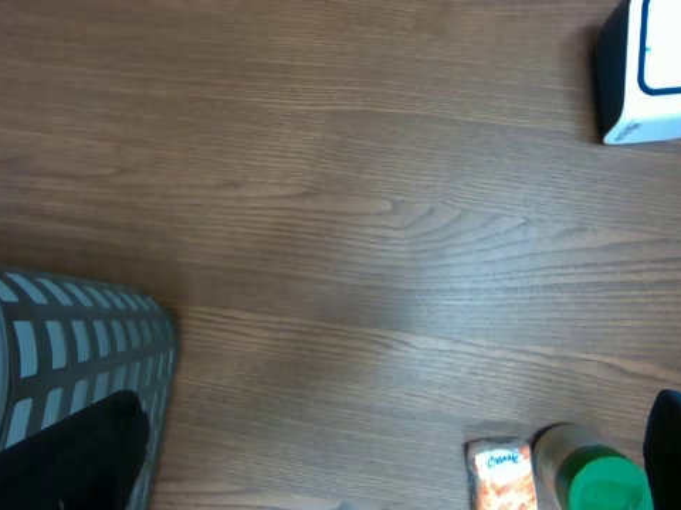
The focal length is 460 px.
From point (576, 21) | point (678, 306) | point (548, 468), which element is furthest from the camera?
point (576, 21)

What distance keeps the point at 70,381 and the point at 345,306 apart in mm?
239

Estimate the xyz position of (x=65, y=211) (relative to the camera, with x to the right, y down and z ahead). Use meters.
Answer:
(-0.269, -0.043, 0.471)

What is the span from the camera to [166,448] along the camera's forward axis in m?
0.445

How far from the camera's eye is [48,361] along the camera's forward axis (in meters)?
0.237

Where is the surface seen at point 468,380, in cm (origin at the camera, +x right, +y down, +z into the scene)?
(12.1, 11.8, 42.4)

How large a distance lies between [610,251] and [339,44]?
0.333m

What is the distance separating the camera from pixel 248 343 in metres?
0.445

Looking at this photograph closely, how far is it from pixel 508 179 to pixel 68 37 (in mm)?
465

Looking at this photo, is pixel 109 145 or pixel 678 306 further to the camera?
pixel 109 145

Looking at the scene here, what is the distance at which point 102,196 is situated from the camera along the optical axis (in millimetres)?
469

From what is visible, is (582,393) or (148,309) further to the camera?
(582,393)

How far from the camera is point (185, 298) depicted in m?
0.454

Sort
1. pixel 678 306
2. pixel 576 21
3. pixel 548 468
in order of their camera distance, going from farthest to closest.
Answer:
pixel 576 21, pixel 678 306, pixel 548 468

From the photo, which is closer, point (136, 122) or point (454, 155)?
point (454, 155)

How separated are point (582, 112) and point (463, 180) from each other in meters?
0.136

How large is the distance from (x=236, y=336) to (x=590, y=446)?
32.3cm

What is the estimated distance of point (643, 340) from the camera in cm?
41.3

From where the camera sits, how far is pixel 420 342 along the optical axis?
43.1cm

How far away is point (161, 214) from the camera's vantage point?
462mm

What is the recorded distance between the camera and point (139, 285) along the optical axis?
0.458 meters

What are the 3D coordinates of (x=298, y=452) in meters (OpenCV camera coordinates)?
(-0.038, 0.185, 0.433)

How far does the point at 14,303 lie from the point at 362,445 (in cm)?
30.8
